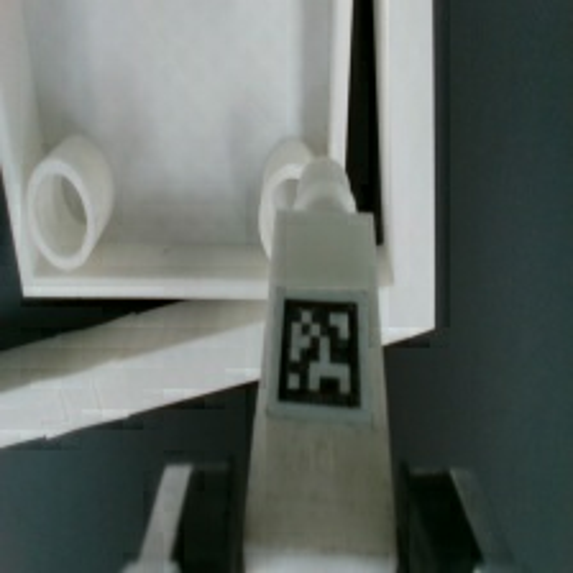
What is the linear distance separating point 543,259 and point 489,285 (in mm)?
32

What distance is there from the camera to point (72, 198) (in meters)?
0.224

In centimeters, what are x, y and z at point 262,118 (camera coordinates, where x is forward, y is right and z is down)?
(21.7, -1.5, -4.9)

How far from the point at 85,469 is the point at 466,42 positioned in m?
0.282

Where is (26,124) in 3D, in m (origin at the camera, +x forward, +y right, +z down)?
(0.206, -0.134, -0.045)

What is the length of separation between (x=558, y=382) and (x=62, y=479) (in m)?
0.337

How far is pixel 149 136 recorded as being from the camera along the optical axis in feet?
0.720

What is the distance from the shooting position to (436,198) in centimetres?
23.3

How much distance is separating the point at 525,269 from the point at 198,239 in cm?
19.6

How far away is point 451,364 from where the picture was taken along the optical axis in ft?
0.853

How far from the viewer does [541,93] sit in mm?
219

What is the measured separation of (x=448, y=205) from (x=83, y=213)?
20.7 centimetres

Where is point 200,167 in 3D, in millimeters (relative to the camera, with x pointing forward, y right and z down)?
(224, -50, -36)

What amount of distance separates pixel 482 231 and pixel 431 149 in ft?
0.210

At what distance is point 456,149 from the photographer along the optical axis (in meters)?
0.226

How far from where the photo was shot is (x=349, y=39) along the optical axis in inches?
7.61

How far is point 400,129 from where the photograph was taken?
0.194 m

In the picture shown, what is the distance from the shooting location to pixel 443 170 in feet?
0.750

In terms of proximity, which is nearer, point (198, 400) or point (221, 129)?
point (221, 129)

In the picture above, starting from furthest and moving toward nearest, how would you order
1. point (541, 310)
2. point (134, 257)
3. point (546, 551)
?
point (546, 551)
point (541, 310)
point (134, 257)

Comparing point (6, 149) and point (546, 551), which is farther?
point (546, 551)

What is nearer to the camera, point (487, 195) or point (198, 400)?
point (487, 195)

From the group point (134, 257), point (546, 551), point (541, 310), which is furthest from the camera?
point (546, 551)
